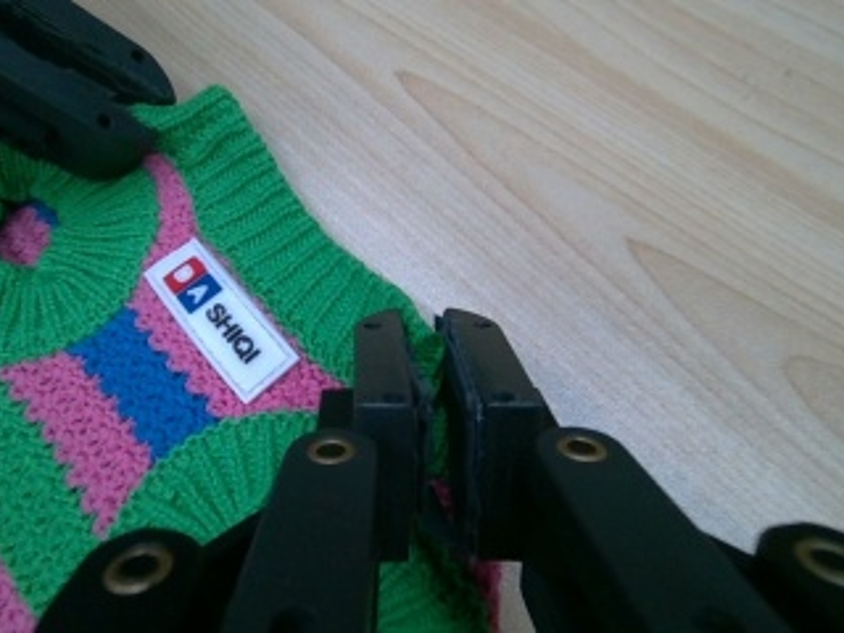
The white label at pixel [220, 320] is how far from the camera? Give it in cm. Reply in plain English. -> Looking through the camera, the white label at pixel [220, 320] is about 10.6 cm away.
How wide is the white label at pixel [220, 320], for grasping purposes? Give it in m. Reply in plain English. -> For the white label at pixel [220, 320], the width is 0.013 m.
